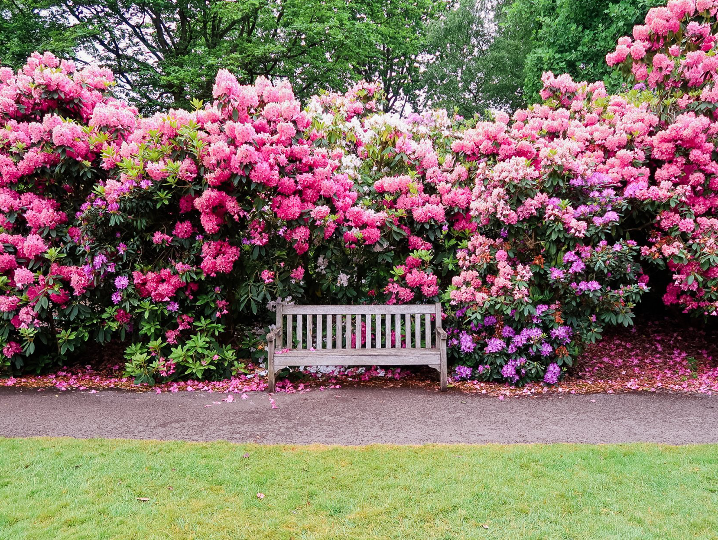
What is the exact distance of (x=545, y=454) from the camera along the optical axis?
3.47 metres

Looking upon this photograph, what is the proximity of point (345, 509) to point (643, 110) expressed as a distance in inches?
217

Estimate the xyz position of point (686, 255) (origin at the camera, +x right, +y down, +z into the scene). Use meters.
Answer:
(3.43, -0.16, 5.29)

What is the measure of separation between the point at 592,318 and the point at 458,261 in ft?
4.91

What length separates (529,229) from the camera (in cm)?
533

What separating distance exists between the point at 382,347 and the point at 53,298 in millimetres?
3538

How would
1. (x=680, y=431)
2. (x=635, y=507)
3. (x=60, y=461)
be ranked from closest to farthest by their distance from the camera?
1. (x=635, y=507)
2. (x=60, y=461)
3. (x=680, y=431)

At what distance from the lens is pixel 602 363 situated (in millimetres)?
6229

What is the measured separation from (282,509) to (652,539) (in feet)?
6.28

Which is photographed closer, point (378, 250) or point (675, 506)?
point (675, 506)

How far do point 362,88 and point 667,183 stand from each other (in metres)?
4.06

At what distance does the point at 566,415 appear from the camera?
172 inches

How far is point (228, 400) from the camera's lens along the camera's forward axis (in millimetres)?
4813

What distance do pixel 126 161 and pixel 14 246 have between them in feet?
5.74

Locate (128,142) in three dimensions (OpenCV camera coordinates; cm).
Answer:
(-255, -141, 558)

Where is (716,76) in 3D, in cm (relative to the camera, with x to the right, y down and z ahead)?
(393, -213, 555)

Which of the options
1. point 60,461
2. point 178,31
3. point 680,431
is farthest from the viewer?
point 178,31

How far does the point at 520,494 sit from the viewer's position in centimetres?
294

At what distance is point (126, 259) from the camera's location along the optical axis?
5464 mm

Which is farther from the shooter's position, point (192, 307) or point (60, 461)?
point (192, 307)

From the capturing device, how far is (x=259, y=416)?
4344mm

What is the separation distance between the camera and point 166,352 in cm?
562

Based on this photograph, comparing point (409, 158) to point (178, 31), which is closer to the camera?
point (409, 158)
